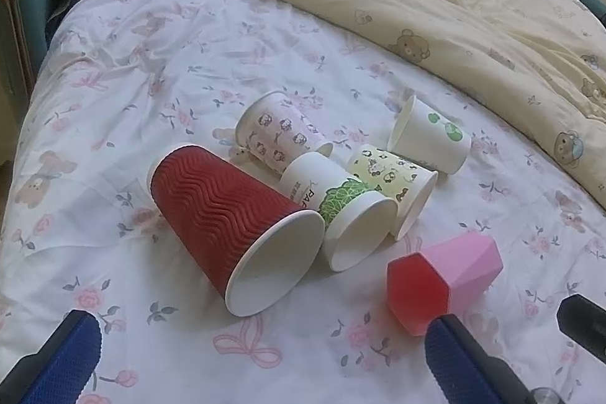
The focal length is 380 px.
Question: please estimate depth for the red cup at pixel (254,242)
Answer: Approx. 217 mm

Question: Is the breadth of the red cup at pixel (254,242) smaller than 30 mm? (Y/N)
Answer: N

Question: What would the red cup at pixel (254,242) measure tip to tip?
Answer: Approx. 134 mm

Question: How far from the camera would you say the cream quilt at pixel (516,44) is?
Answer: Approx. 553 mm

